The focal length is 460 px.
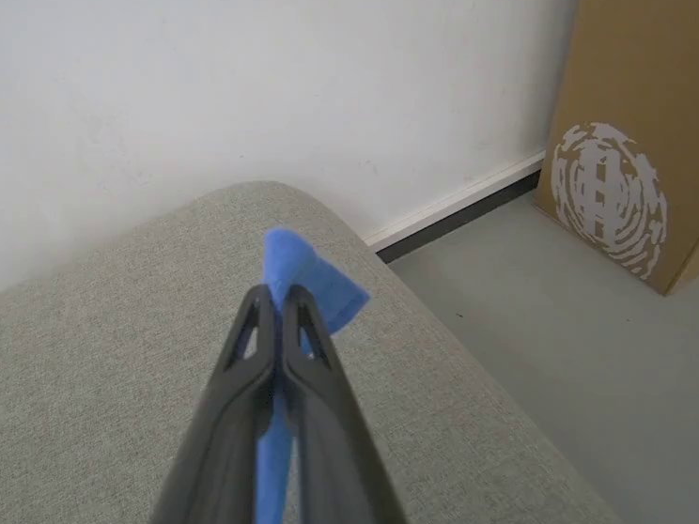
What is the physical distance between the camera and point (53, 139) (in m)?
0.440

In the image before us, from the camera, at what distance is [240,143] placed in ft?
1.796

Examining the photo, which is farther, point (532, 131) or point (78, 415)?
point (532, 131)

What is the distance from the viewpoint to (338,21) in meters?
0.528

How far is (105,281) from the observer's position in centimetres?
36.5

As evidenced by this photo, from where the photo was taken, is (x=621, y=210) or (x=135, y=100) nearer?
(x=135, y=100)

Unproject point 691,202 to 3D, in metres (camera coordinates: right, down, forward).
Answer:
(0.415, -0.072, 0.617)

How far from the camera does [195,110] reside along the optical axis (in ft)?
1.637

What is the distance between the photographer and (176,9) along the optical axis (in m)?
0.438

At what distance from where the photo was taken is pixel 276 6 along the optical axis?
0.485 m

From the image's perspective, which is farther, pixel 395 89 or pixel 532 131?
pixel 532 131

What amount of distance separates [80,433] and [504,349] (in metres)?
0.586

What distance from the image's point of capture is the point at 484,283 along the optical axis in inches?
31.18

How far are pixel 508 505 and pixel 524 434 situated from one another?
0.041m

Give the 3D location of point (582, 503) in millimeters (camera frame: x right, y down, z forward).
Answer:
(108, 113, 224)

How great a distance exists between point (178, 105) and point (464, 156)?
451 millimetres

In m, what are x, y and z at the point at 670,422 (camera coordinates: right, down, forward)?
(0.386, 0.195, 0.599)

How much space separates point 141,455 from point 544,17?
0.728 metres

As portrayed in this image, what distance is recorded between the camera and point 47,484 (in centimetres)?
22.9

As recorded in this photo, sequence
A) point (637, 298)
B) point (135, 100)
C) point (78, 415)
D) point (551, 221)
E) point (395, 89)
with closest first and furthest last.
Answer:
1. point (78, 415)
2. point (135, 100)
3. point (395, 89)
4. point (637, 298)
5. point (551, 221)

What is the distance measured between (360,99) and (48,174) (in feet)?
1.243

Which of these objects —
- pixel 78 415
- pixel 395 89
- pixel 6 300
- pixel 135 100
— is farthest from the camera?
pixel 395 89

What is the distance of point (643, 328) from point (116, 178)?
72.5 centimetres
